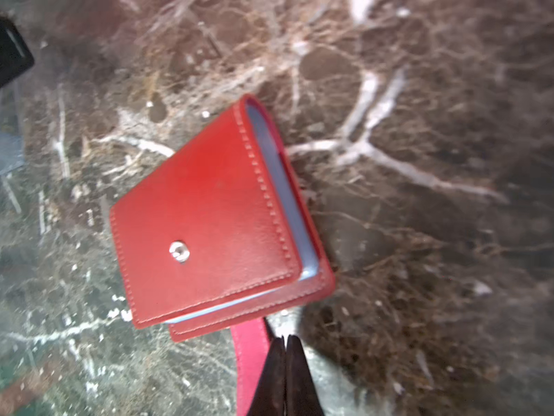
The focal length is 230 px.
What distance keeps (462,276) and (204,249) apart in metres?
0.09

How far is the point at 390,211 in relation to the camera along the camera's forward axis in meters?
0.08

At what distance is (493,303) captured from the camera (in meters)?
0.07

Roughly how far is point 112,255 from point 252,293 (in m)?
0.14

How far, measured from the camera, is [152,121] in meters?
0.14

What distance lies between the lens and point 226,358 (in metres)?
0.12

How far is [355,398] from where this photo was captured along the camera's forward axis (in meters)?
0.09

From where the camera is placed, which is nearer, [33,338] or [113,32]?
[113,32]

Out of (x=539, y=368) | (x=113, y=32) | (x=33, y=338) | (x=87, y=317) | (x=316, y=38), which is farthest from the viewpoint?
(x=33, y=338)

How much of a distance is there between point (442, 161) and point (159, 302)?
0.13 metres

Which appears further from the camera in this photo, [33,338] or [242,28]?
[33,338]

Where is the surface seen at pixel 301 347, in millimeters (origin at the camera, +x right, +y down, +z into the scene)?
(9, 47, 83)

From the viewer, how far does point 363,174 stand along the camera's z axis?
0.09 m

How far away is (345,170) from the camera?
0.09 metres

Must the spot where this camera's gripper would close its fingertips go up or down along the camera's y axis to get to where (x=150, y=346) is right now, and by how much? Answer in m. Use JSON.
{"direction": "down", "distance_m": 0.032}

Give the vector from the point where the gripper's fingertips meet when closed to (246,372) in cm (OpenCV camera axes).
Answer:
(-1.8, 2.1, 1.8)

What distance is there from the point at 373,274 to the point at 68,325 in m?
0.27

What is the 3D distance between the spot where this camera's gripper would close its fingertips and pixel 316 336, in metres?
0.01

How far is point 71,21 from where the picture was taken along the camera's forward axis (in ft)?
0.59

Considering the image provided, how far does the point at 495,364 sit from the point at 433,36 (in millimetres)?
99

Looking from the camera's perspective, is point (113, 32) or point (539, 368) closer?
point (539, 368)

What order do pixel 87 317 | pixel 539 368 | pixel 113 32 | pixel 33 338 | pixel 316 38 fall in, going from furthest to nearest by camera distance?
pixel 33 338, pixel 87 317, pixel 113 32, pixel 316 38, pixel 539 368

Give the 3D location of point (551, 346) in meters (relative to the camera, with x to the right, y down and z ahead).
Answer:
(0.080, 0.037, 0.064)

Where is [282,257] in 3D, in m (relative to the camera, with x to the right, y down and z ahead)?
(0.002, 0.016, 0.080)

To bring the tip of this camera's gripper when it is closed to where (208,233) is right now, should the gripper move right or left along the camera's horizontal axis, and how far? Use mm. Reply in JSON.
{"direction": "left", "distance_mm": 30}

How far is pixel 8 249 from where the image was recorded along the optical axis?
0.27 metres

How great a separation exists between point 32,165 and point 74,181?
3.24 inches
